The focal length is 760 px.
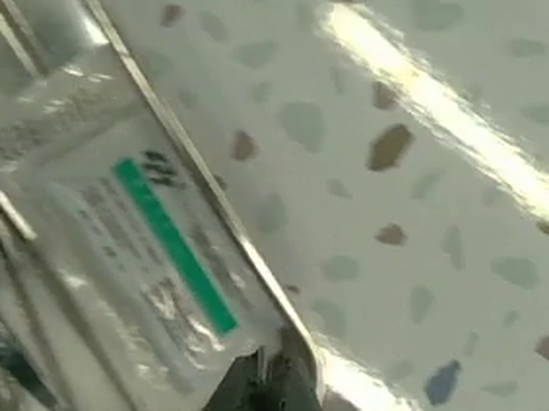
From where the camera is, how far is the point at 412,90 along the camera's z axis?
0.276m

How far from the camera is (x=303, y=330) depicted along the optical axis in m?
0.288

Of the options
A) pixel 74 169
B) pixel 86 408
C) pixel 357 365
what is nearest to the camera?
pixel 74 169

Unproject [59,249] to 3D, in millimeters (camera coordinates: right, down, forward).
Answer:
(-72, 15, 259)

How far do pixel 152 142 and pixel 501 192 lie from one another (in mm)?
134

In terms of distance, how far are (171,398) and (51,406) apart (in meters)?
0.046

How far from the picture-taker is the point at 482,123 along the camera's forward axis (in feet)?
0.925

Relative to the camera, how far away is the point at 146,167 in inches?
10.25

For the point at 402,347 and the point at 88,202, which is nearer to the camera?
the point at 88,202

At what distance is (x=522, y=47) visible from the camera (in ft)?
0.907

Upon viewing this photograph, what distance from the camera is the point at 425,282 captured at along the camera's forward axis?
29.6 centimetres

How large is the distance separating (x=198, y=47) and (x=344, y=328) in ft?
0.395

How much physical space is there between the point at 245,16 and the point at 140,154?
59 mm

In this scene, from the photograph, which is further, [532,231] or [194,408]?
[532,231]

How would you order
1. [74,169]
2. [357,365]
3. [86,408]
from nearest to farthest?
[74,169]
[86,408]
[357,365]

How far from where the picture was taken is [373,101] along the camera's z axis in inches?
10.86

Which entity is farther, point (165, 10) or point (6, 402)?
point (6, 402)

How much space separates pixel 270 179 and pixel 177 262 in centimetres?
4.6

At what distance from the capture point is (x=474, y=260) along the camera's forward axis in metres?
0.295

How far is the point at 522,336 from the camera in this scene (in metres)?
0.306

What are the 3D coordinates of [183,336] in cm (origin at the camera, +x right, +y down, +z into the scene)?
(-3.2, 4.6, 26.6)

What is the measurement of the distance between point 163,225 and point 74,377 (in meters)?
0.065

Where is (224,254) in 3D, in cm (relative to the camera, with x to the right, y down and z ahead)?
(-1.8, 1.8, 26.9)
